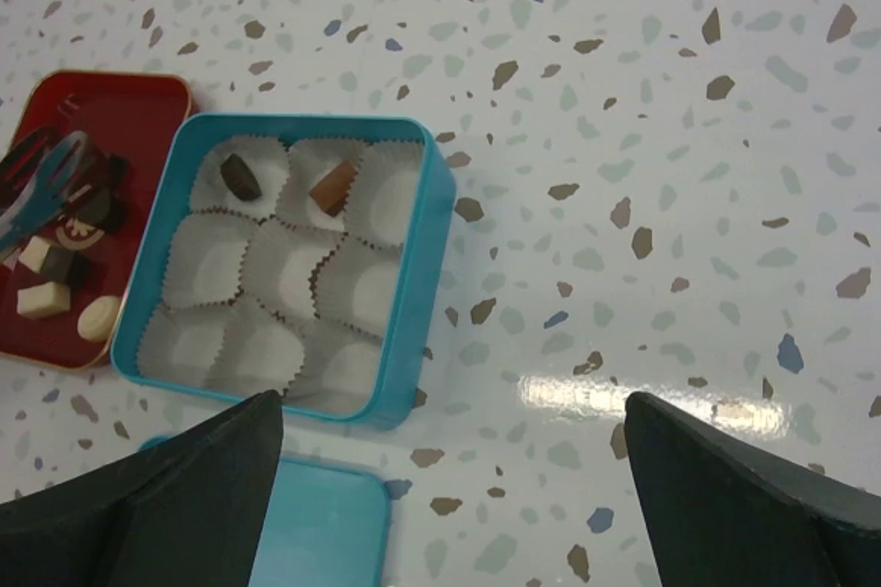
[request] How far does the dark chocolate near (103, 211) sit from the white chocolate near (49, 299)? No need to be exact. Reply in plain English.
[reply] Roughly 0.08 m in a straight line.
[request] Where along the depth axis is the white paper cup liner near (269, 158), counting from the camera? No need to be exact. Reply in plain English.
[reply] The white paper cup liner near (269, 158) sits about 0.43 m away.
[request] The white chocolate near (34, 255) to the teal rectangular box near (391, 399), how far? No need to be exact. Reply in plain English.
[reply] Looks like 0.33 m.
